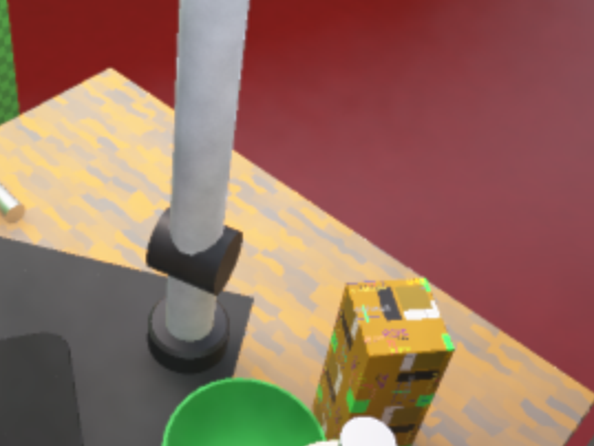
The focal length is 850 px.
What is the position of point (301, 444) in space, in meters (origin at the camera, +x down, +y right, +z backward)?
(0.199, 0.002, -0.787)

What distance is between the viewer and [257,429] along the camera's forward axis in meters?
0.806

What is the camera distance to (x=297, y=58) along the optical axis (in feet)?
8.363

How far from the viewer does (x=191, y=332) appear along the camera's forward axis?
826mm

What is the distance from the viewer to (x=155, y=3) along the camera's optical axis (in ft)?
8.731

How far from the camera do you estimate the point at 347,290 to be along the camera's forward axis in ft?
2.318

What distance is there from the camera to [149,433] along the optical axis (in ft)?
2.629

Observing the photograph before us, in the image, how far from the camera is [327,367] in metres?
0.781

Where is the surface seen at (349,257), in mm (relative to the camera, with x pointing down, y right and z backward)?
(38, 60, -990)

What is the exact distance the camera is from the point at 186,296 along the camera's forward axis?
78.7 cm

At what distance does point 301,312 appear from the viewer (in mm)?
926

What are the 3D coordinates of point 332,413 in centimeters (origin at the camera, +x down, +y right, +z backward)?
(16.9, 3.0, -77.6)
